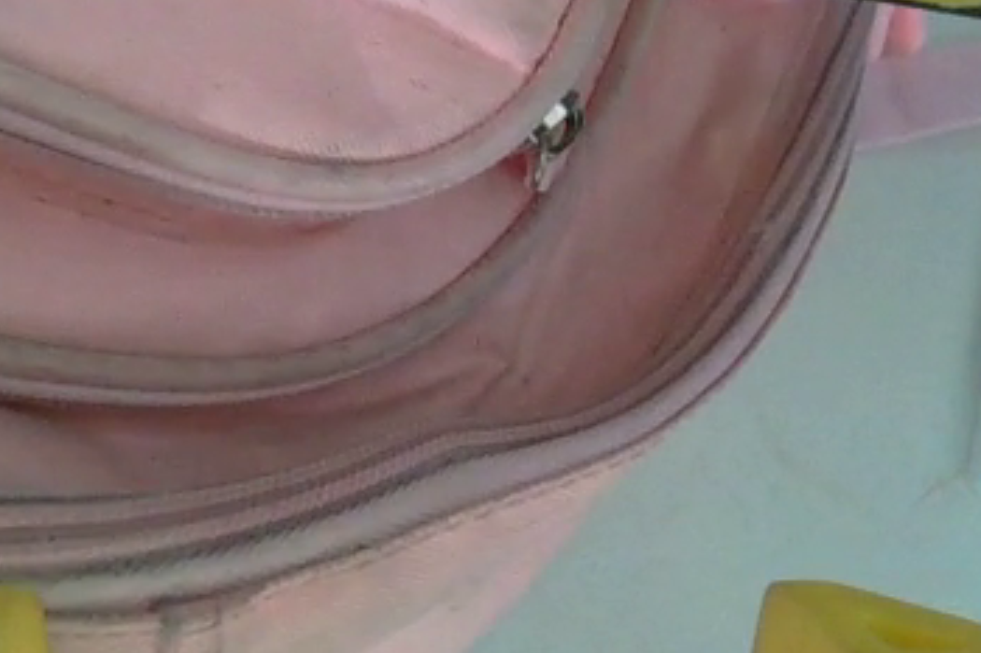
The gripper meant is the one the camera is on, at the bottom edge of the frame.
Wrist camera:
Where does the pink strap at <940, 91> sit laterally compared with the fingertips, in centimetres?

13.7 cm to the right, approximately.

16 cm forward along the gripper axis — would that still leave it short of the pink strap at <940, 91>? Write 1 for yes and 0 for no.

1

